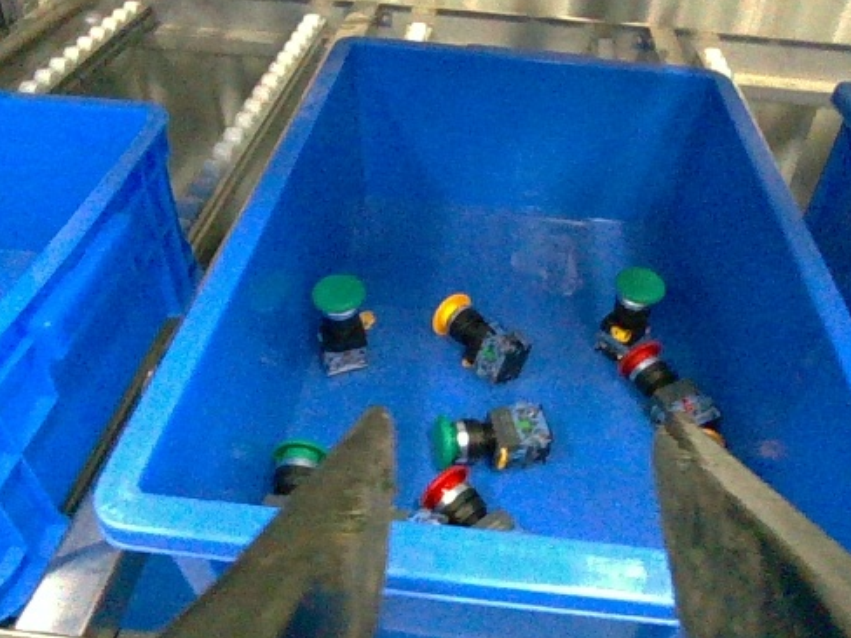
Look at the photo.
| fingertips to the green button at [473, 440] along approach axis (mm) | 272 |
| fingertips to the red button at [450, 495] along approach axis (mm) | 226 |
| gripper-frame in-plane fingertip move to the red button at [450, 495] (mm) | 11 left / 259 down |
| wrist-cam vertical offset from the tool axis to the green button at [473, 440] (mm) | 257 down |
